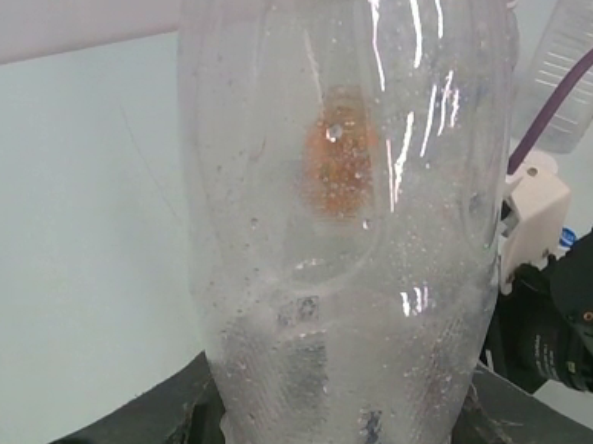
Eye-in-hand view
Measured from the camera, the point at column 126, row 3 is 0.688m away.
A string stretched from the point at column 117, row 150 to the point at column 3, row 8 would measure 0.192m.
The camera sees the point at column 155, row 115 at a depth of 0.635m.
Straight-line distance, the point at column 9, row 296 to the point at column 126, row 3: 0.360m.
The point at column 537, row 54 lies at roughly 0.589m from the camera.
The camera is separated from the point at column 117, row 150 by 0.600m.
